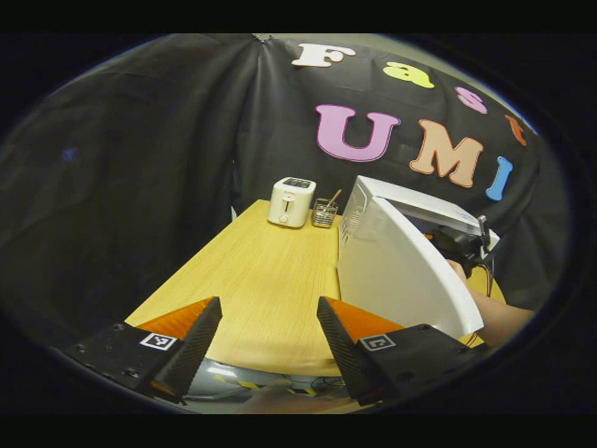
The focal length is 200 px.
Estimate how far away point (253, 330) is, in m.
0.28
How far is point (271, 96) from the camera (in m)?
0.61
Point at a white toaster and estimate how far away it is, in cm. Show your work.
Position in the image: (292, 191)
Opposite edges: (271, 197), (309, 206)
Size in the image = sqrt((309 - 271)**2 + (206 - 197)**2) = 39 px
True size ~ 11.9 cm
Depth = focal length * true size / size in the image = 200 * 11.9 / 39 = 61.0 cm
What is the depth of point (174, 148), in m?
0.44
